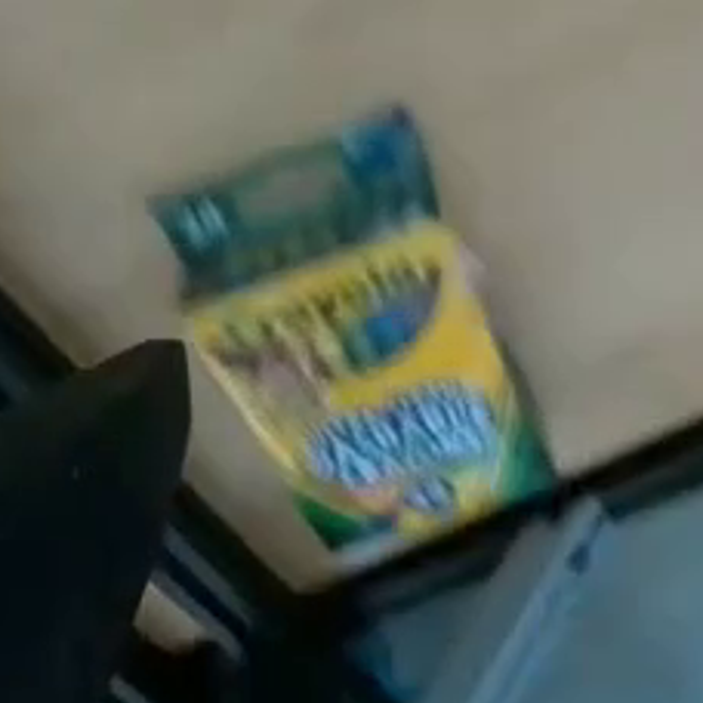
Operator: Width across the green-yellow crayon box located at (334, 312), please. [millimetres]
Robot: around 72 millimetres
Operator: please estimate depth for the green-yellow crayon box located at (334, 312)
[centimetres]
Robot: around 25.6 centimetres
